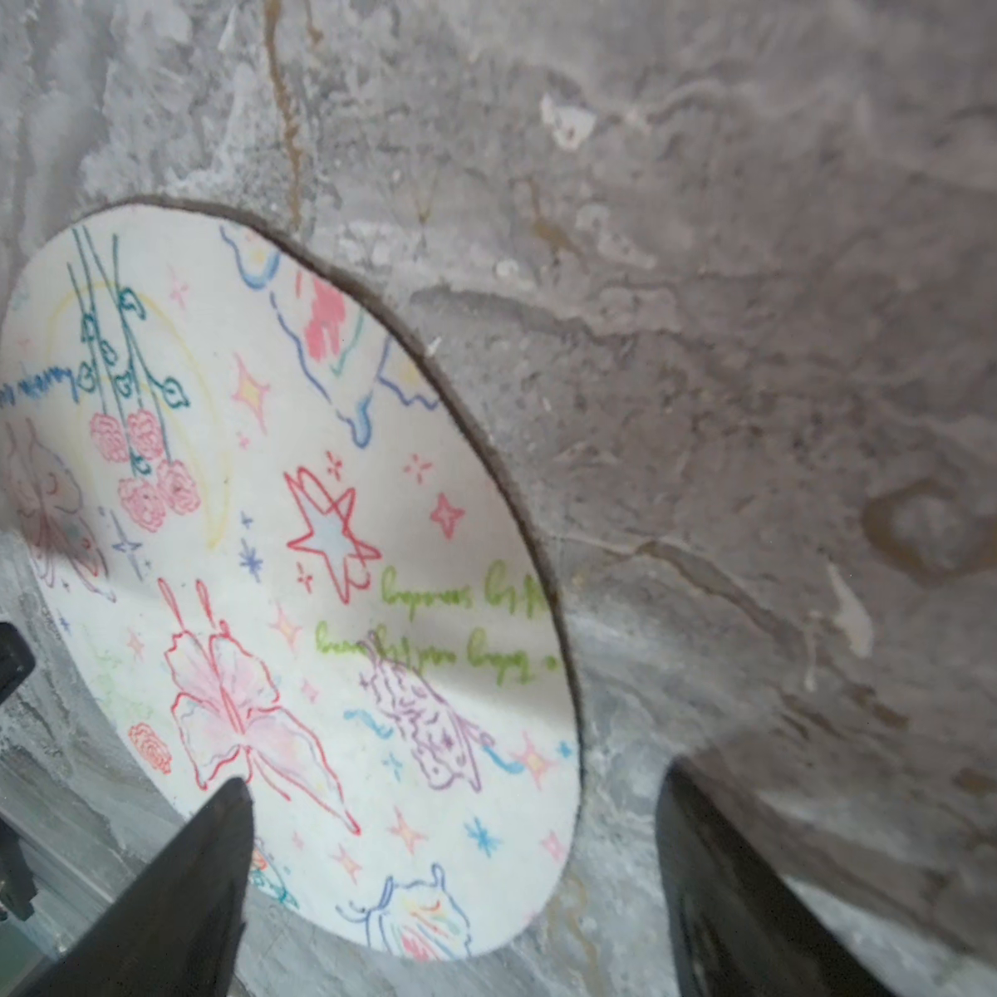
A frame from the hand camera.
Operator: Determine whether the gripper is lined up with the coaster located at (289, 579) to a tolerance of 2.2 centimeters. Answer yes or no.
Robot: No
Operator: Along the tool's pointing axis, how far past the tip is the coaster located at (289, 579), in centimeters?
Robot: Roughly 3.9 centimeters
